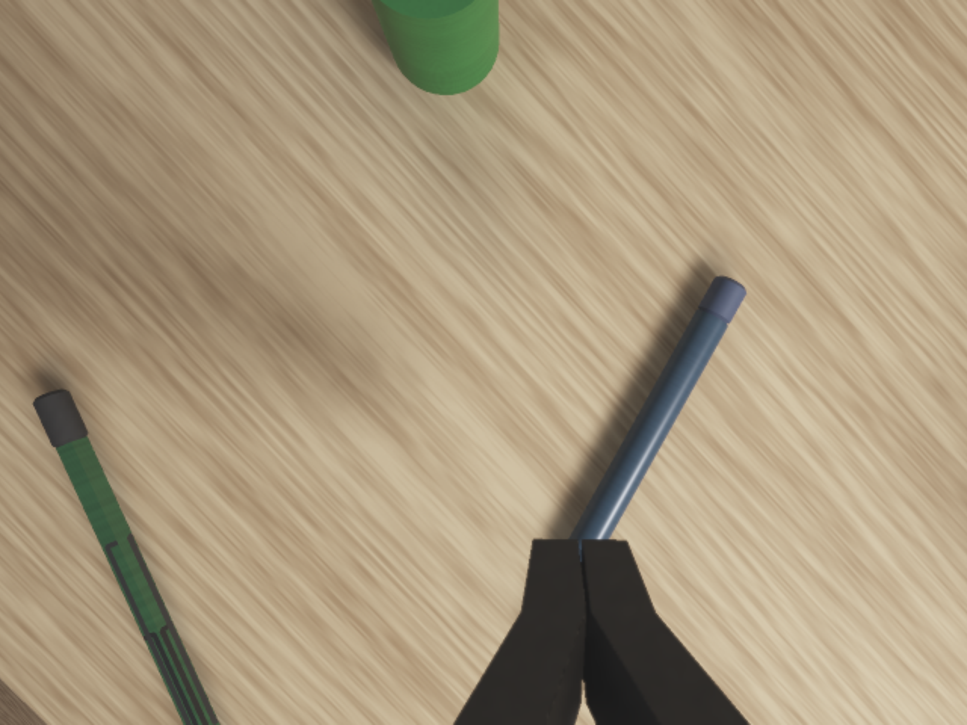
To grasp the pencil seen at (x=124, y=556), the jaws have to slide left.
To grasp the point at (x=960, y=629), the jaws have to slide right.
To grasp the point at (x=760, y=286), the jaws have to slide right.
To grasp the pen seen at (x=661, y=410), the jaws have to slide right.
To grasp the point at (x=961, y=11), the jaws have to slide right.
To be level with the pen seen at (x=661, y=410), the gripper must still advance 2.3 inches.
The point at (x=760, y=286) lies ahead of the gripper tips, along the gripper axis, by 3.1 inches.
